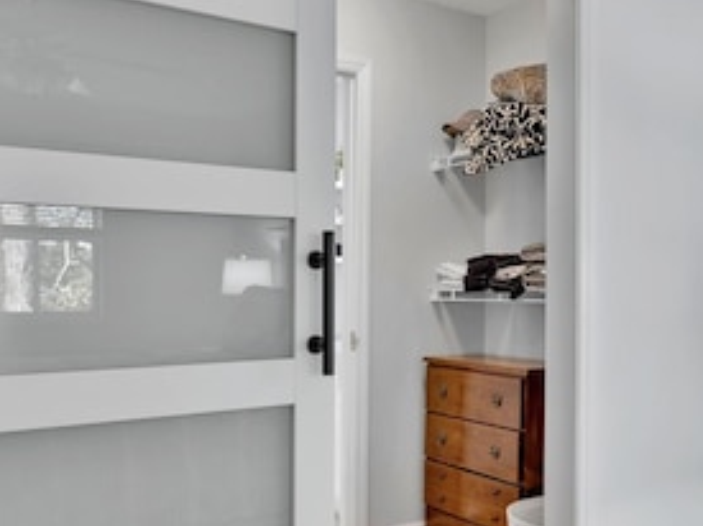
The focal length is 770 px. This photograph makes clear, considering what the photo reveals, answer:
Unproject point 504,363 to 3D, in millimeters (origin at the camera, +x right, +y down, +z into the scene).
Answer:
(680, 445, 3313)

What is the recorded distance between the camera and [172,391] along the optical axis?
5.21 ft

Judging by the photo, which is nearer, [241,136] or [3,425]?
[3,425]

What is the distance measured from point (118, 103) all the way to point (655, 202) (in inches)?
67.7

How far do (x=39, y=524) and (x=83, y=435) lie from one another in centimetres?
18

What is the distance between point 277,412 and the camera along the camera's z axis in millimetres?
1714

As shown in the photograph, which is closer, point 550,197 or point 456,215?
point 550,197

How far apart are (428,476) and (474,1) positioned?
2.28 metres

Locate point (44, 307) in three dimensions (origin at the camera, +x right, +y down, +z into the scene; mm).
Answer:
(-574, 88, 1504)

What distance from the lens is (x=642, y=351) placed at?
2.44 meters

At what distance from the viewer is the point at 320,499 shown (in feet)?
5.69

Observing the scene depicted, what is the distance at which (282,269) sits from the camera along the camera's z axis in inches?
68.3

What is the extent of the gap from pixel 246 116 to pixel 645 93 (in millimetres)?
1419

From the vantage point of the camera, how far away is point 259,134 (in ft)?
5.69

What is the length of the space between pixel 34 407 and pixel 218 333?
1.26ft

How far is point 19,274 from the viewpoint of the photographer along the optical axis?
4.86 feet

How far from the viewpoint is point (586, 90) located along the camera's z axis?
2319 millimetres

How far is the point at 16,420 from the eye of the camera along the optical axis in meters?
1.45

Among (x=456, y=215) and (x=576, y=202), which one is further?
(x=456, y=215)

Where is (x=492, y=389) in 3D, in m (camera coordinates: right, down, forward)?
(0.60, 0.54, 3.20)

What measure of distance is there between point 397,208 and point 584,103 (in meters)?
1.42

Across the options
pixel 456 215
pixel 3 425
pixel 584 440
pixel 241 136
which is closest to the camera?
pixel 3 425

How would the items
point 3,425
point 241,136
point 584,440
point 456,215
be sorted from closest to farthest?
point 3,425, point 241,136, point 584,440, point 456,215
